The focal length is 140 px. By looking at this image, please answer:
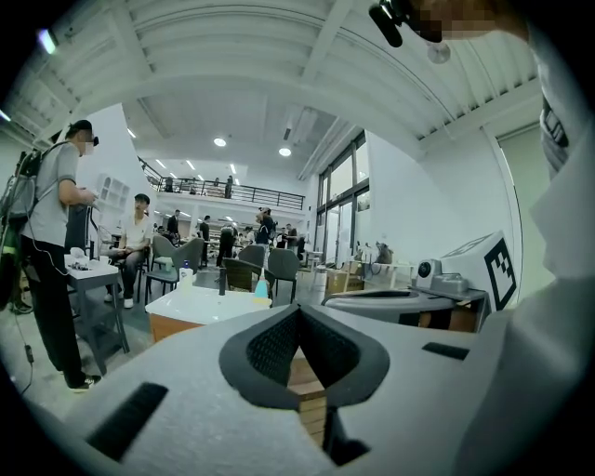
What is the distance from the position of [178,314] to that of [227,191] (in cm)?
651.3

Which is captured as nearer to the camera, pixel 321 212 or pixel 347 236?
pixel 347 236

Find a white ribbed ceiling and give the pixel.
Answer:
(233,74)

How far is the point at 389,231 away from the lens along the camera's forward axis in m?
2.289

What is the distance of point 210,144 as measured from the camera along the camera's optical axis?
4.992m

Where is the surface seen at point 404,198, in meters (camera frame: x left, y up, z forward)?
(-1.835, 0.621, 1.999)

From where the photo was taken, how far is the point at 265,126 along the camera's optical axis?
15.123 feet

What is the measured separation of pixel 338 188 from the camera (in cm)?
472.4

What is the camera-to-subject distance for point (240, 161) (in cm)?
584.9

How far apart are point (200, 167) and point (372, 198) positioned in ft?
23.845

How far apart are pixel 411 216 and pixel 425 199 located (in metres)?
0.344

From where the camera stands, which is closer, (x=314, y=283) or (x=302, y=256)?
(x=314, y=283)

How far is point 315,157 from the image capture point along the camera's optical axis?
5423 millimetres

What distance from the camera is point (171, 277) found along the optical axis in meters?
1.001

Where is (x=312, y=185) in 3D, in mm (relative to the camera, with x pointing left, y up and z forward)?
(-729, 2269, 6184)

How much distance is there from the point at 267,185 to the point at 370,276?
599.3 cm

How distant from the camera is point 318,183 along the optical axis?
622.1 cm

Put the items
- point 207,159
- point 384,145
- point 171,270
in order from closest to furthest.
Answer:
point 171,270, point 384,145, point 207,159
